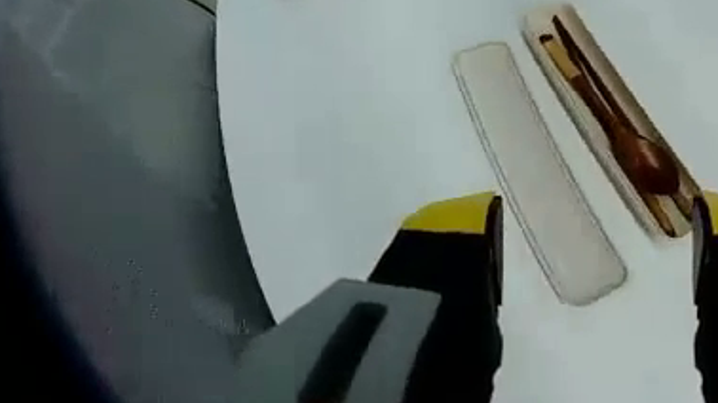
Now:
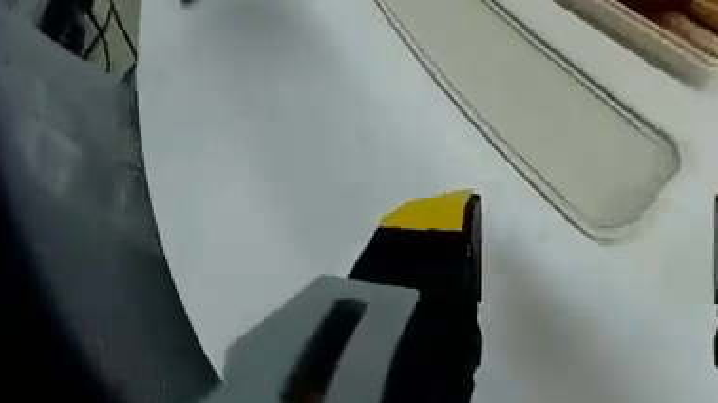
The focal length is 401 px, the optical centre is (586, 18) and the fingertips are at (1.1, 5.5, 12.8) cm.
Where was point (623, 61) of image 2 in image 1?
[616, 209]
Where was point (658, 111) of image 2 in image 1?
[624, 248]
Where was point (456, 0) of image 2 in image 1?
[520, 113]
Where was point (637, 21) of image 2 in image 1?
[631, 192]
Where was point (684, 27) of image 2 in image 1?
[663, 207]
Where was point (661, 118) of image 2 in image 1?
[624, 253]
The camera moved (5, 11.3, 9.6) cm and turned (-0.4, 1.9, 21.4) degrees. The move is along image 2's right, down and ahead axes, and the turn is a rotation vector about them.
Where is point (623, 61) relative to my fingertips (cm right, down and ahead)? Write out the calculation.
Match in image 1: (616, 209)
Lens distortion: too large to triangulate
Depth ≈ 21.0 cm
Right of the camera = (x - centre x) × depth / focal length = (623 - 586) × 21.0 / 401 = 1.9 cm
Down from the camera = (y - centre y) × depth / focal length = (61 - 18) × 21.0 / 401 = 2.3 cm
Offset = (right, down, depth) - fingertips = (1.9, 2.3, 21.0) - (1.1, 5.5, 12.8) = (0.8, -3.2, 8.2) cm
Between the fingers? no
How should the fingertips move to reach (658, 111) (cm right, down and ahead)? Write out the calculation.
Match in image 1: (624, 248)
Lens distortion: too large to triangulate
Depth ≈ 19.1 cm
Right of the camera = (x - centre x) × depth / focal length = (658 - 586) × 19.1 / 401 = 3.4 cm
Down from the camera = (y - centre y) × depth / focal length = (111 - 18) × 19.1 / 401 = 4.4 cm
Offset = (right, down, depth) - fingertips = (3.4, 4.4, 19.1) - (1.1, 5.5, 12.8) = (2.3, -1.1, 6.3) cm
Between the fingers? no
